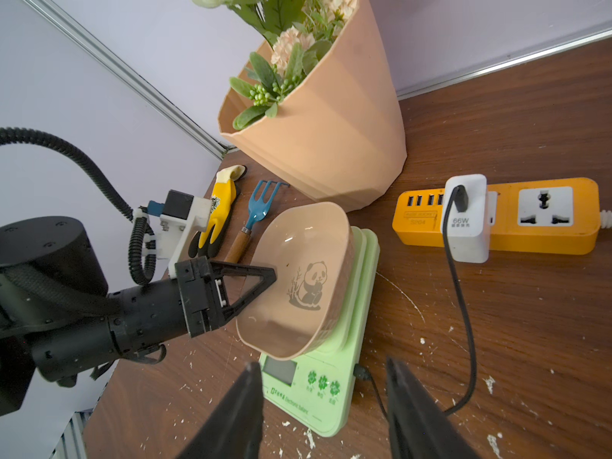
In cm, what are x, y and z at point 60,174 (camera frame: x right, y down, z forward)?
(-54.0, -11.3, 58.9)

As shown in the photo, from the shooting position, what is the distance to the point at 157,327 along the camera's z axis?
241mm

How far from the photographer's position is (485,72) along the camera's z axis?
33.2 centimetres

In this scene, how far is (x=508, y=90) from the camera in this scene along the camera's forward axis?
0.300 metres

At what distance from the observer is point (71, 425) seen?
2.046 feet

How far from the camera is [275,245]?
1.071 feet

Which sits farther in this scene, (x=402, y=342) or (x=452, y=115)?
(x=452, y=115)

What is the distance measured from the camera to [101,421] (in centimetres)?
55.1

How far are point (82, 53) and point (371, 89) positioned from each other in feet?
2.374

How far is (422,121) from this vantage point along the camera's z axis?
0.361 m

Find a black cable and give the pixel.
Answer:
(466,318)

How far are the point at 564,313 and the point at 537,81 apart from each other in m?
0.247

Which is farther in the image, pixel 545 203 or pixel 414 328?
pixel 414 328

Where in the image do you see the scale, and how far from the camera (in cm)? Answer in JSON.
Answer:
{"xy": [318, 391], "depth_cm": 23.2}

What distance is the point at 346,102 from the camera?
0.779ft

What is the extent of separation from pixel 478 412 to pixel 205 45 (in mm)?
662

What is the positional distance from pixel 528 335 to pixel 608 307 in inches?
2.04

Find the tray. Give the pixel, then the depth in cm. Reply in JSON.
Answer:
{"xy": [302, 286], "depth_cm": 29.4}

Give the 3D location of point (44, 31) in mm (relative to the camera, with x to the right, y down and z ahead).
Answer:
(-552, -390, 570)

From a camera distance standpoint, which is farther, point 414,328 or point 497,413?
point 414,328

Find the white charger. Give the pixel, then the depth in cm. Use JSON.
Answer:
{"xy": [467, 222], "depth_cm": 18.1}

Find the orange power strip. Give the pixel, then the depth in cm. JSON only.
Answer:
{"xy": [505, 238], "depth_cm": 20.8}
